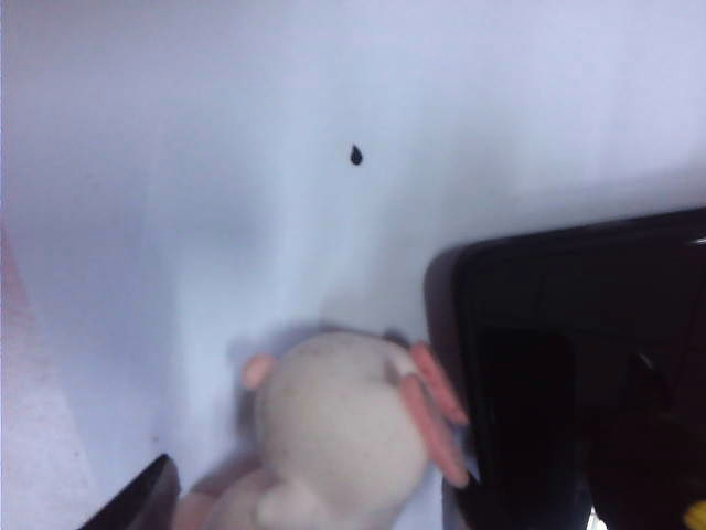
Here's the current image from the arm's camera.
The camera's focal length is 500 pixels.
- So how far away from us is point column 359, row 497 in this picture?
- Along the camera's viewing axis, point column 359, row 497 is 0.078m out.
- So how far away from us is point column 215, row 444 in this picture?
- Along the camera's viewing axis, point column 215, row 444 is 0.114m out.
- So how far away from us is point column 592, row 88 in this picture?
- Along the camera's viewing axis, point column 592, row 88 is 0.093m out.
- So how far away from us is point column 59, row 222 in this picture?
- Along the camera's viewing axis, point column 59, row 222 is 0.109m out.
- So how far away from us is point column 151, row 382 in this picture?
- Along the camera's viewing axis, point column 151, row 382 is 0.113m out.
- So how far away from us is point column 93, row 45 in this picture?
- Along the camera's viewing axis, point column 93, row 45 is 0.101m out.
